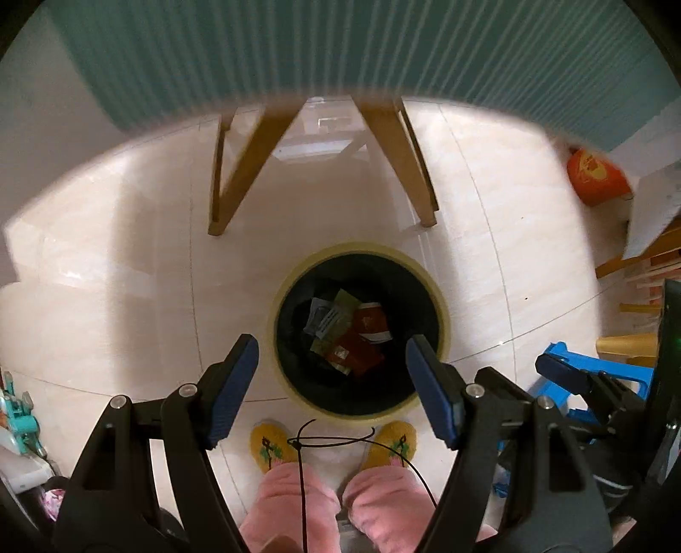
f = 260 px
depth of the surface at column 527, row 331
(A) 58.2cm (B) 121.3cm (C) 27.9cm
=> A
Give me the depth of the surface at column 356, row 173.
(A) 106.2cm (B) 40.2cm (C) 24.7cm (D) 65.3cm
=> D
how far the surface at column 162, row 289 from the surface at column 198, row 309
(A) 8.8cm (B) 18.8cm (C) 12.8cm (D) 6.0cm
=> C
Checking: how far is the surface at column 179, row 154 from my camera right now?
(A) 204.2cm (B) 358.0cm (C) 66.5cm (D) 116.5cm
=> C
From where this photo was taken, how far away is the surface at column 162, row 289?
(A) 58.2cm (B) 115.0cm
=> A
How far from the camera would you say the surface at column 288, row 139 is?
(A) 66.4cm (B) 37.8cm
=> A
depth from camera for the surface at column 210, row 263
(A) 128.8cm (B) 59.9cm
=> B
